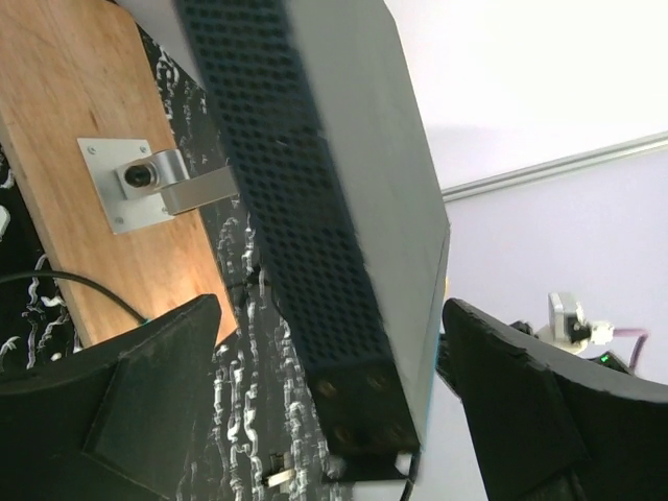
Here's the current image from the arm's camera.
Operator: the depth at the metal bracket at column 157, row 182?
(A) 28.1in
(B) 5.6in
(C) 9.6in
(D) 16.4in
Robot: D
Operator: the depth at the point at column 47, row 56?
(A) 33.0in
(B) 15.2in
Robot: B
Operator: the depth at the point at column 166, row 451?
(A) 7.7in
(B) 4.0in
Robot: B
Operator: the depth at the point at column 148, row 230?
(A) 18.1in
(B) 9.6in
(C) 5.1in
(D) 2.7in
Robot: A
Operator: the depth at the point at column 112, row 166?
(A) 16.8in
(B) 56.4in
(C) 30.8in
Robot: A
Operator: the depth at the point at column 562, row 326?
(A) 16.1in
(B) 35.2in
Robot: A
